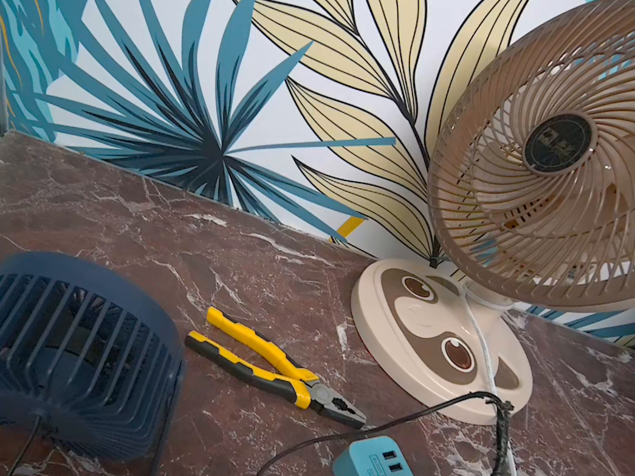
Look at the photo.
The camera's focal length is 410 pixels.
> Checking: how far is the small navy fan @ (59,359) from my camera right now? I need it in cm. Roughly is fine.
18 centimeters
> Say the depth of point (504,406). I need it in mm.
453 millimeters
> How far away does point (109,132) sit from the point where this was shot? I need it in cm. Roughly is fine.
53 centimeters
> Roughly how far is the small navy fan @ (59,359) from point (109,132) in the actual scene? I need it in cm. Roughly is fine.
43 centimeters
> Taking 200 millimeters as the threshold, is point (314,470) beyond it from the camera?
yep
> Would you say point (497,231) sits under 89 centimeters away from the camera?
yep
